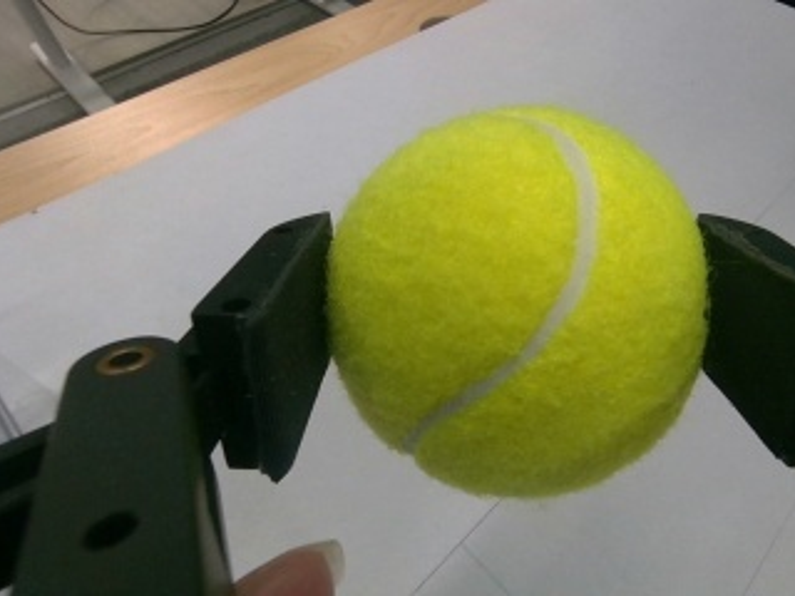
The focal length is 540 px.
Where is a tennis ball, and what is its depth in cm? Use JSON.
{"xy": [517, 271], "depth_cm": 8.0}
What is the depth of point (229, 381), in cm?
7.7
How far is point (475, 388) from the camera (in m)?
0.08
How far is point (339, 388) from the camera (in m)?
0.25
